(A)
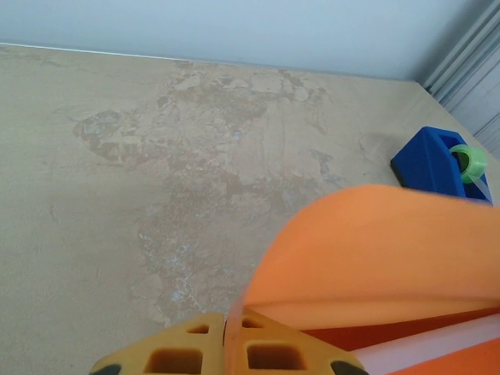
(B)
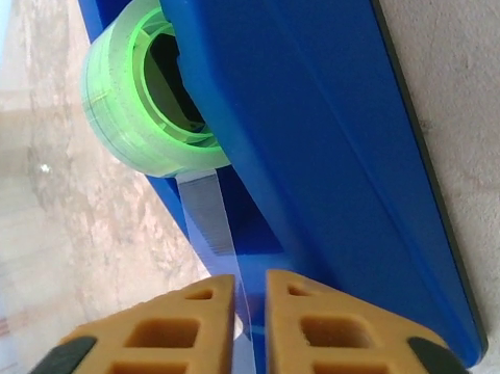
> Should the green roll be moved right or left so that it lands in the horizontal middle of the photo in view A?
left
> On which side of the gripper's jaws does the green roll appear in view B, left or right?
left
